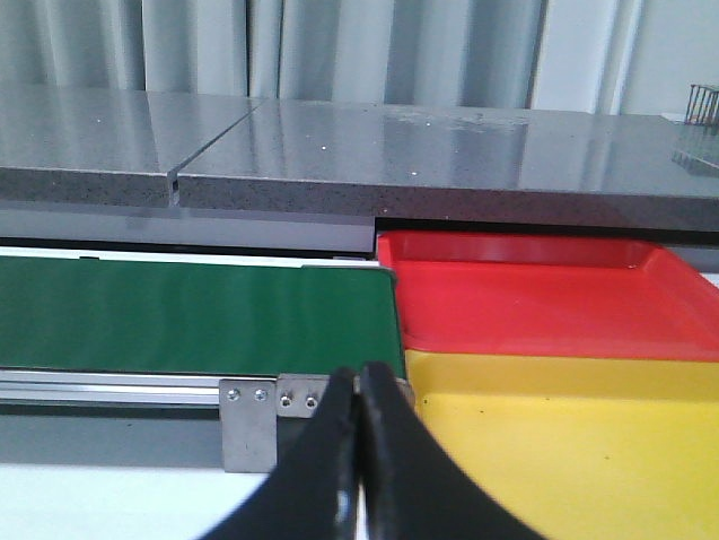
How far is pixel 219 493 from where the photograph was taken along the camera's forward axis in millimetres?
336

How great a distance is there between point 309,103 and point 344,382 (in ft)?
3.562

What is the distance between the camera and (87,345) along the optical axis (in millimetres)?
346

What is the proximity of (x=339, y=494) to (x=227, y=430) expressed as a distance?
28.6cm

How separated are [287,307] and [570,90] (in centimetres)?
98.5

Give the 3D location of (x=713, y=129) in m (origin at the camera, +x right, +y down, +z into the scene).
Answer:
(0.656, -0.261, 1.036)

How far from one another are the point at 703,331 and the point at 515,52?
0.815 metres

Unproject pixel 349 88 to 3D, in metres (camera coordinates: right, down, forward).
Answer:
(-0.022, -0.401, 1.222)

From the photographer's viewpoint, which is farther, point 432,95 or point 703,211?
point 432,95

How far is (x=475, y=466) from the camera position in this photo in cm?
35.8

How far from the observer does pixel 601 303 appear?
569mm

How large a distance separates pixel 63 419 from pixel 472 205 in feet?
1.417

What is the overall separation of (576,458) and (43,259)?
425mm

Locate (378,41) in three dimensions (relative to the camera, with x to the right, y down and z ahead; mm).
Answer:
(41, -485, 1174)

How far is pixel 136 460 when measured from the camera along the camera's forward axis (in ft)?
1.165

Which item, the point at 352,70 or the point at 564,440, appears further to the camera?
the point at 352,70

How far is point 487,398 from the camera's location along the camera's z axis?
421 millimetres

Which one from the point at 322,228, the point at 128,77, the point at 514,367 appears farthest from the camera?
the point at 128,77

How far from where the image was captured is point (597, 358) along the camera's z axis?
1.385 feet

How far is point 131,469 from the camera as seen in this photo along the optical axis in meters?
0.348

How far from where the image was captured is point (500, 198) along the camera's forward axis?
60.5 centimetres

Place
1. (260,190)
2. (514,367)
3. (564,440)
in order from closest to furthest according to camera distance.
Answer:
(564,440) < (514,367) < (260,190)

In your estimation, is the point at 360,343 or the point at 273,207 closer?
the point at 360,343
